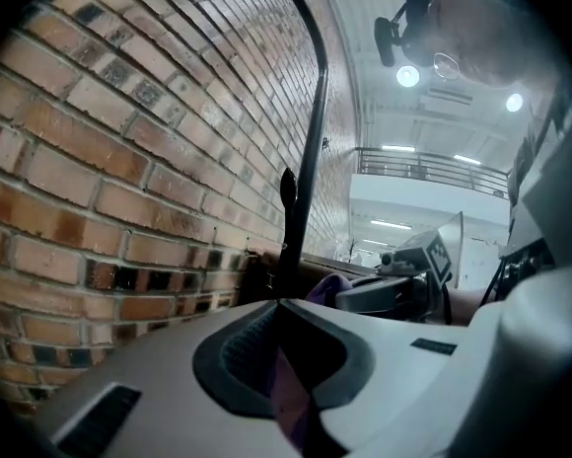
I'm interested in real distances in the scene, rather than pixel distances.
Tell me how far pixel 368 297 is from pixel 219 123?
0.43 m

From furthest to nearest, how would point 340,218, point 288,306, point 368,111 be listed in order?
point 368,111, point 340,218, point 288,306

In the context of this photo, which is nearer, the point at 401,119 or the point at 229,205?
the point at 229,205

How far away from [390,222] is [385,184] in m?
1.70

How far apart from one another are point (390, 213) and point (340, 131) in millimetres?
3067

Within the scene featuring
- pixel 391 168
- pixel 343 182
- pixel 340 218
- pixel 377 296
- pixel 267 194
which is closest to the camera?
pixel 377 296

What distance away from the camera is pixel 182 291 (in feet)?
0.91

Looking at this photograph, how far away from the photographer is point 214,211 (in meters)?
0.33

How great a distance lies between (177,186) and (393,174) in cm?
442.8

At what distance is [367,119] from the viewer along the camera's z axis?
3866mm

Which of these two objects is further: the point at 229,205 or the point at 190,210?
the point at 229,205

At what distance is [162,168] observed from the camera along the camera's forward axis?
0.20 meters

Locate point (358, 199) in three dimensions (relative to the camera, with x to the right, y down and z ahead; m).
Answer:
(1.681, -0.669, 3.248)

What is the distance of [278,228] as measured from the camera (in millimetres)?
610

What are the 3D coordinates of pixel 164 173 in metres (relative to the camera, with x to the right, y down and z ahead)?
(-0.217, -0.100, 0.210)

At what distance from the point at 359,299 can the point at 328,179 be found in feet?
4.13

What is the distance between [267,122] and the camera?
0.42 m

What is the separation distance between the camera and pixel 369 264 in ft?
2.31

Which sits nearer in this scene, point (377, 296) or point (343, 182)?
point (377, 296)

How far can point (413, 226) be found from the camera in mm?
3881

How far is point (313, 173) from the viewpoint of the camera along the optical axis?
0.19 m

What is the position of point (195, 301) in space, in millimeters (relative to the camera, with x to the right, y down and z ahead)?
(-219, 180, 309)

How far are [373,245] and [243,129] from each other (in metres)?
6.10
